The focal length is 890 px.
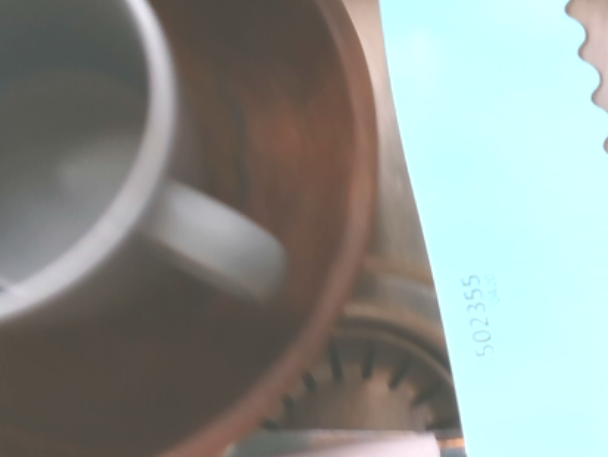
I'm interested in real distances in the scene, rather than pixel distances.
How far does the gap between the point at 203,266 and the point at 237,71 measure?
0.298ft

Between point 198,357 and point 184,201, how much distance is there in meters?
0.07

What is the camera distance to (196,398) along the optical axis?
23.2 centimetres

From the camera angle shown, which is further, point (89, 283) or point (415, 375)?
point (415, 375)

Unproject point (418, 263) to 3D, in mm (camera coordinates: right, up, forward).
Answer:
(35, -11, 269)

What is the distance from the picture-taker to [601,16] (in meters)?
0.28

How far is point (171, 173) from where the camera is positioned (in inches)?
6.97

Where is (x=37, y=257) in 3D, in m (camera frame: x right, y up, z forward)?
(-0.071, -0.008, 0.243)

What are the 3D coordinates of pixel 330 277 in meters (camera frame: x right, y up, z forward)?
(0.006, -0.012, 0.210)

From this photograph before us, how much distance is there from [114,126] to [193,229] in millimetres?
82

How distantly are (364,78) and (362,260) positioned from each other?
0.05 metres

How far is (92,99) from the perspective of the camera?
0.25 metres

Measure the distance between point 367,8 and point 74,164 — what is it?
10.4 centimetres

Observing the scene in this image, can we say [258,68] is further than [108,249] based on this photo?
Yes

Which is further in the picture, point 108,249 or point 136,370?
point 136,370

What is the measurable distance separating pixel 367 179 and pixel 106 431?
0.10m

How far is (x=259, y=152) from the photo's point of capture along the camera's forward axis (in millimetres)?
254

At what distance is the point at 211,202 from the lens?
18.4cm

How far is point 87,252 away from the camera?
0.551 feet

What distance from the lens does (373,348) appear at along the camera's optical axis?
0.27 metres

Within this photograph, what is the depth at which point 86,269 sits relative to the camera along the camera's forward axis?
16.9 cm
